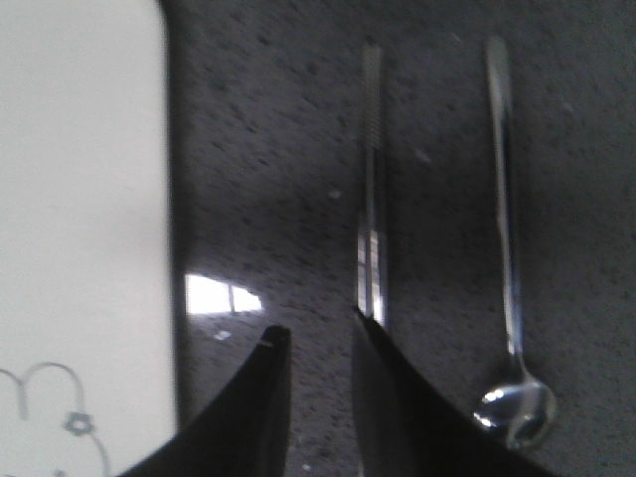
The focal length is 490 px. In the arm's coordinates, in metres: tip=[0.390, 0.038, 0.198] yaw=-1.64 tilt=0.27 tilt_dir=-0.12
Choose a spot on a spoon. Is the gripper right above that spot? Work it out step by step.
Spoon: pixel (515, 411)
Going straight down, the gripper lands at: (322, 287)
Error right in the picture ≈ 0.082 m
Error up in the picture ≈ -0.056 m
Picture right, in the arm's axes = (cos(yaw), sin(yaw)) = (cos(-1.64), sin(-1.64)) = (-0.069, -0.998)
Picture up, in the arm's axes = (-sin(yaw), cos(yaw)) = (0.998, -0.069)
Move = error right × picture right + error up × picture up = 0.082 × (-0.069, -0.998) + (-0.056) × (0.998, -0.069) = (-0.062, -0.078) m
New position = tip + move = (0.390, 0.038) + (-0.062, -0.078) = (0.328, -0.040) m
Distance to move = √((-0.062)² + (-0.078)²) = 0.100 m
Lined up (within 0.02 m)? 0.100 ≥ 0.02, so no
